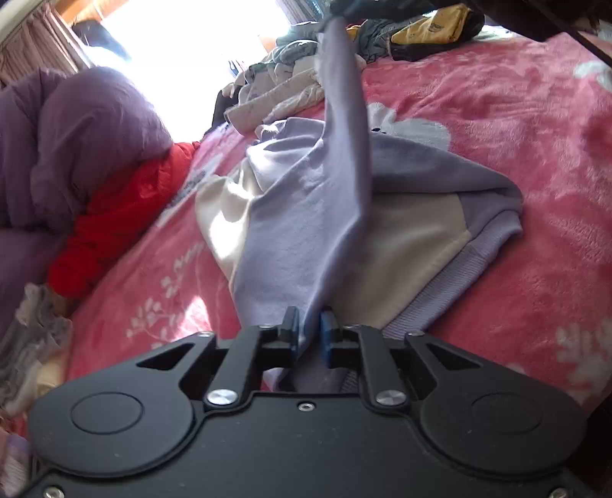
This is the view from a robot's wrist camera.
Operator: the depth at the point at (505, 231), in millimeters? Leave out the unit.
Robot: 139
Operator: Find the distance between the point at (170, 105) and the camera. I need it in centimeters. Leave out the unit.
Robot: 278.4
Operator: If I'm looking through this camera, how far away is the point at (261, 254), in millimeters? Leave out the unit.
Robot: 205
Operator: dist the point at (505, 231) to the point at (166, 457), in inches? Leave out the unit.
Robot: 7.2
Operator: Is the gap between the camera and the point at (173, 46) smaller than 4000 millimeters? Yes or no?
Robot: yes
